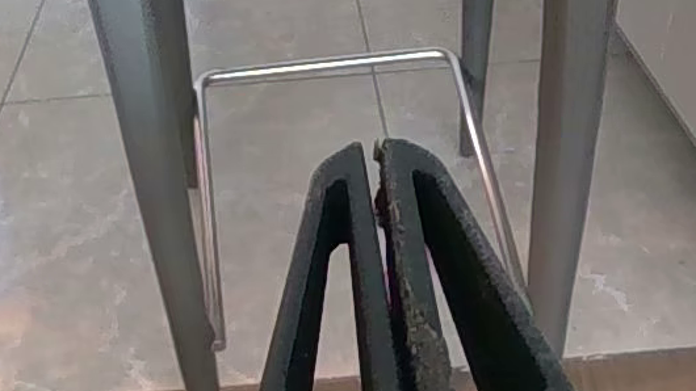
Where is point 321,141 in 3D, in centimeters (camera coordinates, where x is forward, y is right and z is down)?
(126.5, -4.0, -8.2)

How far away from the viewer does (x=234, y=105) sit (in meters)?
1.35

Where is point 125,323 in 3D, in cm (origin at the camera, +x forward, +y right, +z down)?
(99.7, -26.4, 15.2)

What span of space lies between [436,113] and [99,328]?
1.987 feet

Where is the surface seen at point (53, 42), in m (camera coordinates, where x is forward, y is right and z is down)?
(1.526, -0.539, -0.281)

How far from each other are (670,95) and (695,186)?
0.13m

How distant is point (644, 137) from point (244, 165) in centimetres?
57.5

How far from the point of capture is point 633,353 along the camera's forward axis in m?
0.94

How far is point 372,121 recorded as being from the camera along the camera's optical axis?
1303 millimetres

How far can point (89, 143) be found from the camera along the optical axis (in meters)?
1.28

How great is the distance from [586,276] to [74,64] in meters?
0.93

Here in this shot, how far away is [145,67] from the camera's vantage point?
617 millimetres

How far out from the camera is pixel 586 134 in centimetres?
69.1

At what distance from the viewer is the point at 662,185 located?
1.15 meters

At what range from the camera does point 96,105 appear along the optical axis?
136.4 cm

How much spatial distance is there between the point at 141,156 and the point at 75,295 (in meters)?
0.44

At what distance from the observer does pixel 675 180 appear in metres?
1.15
